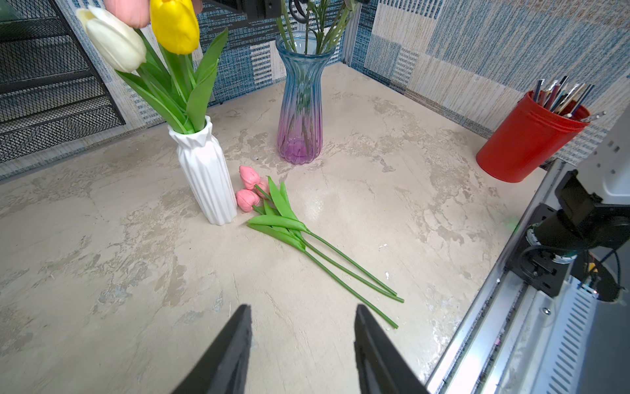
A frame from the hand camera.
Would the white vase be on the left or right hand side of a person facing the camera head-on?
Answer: Right
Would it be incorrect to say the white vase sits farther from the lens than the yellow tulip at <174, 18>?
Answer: No
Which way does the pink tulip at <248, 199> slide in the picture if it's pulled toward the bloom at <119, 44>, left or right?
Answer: Left
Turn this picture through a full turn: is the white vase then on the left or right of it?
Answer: Left
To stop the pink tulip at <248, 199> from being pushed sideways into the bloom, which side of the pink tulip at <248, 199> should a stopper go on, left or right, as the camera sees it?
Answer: Left
